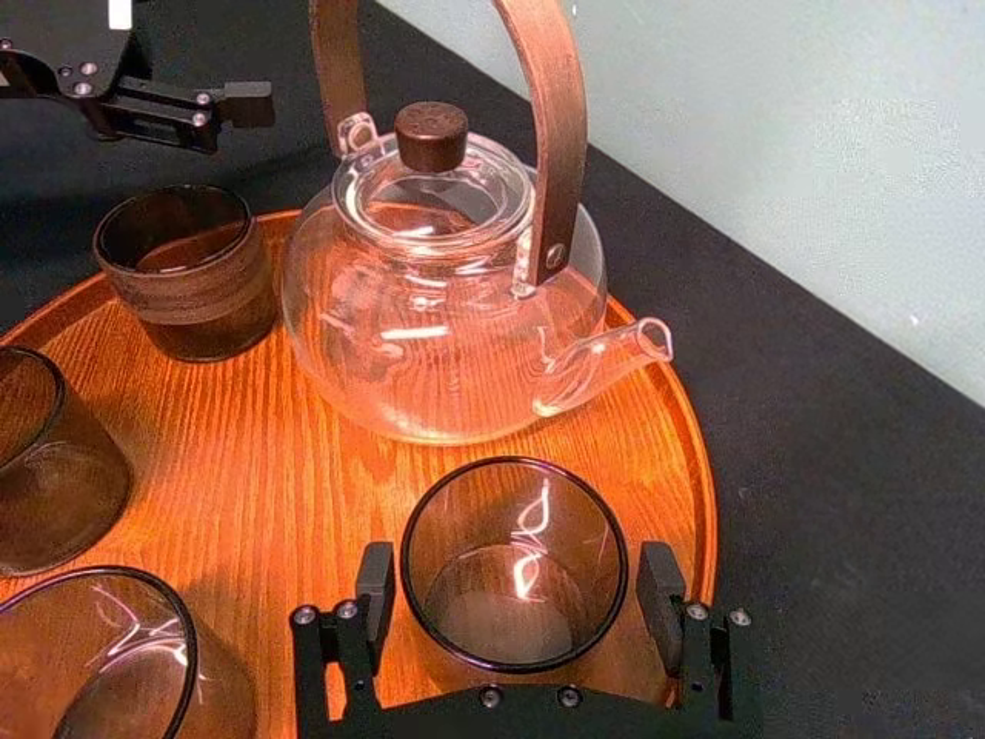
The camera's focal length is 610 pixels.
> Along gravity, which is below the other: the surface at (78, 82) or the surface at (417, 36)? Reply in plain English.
It's the surface at (417, 36).
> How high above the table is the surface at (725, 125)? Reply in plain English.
It's 5.8 cm up.
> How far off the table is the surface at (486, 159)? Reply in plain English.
Its height is 10.3 cm.
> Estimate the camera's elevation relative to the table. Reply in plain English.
The camera is at 22.8 cm.
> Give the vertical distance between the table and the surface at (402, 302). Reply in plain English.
It's 7.7 cm up.
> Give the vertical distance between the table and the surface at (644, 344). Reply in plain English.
Its height is 8.7 cm.
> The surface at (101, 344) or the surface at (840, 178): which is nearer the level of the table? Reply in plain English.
It's the surface at (101, 344).
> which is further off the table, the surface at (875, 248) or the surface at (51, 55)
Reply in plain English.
It's the surface at (51, 55).
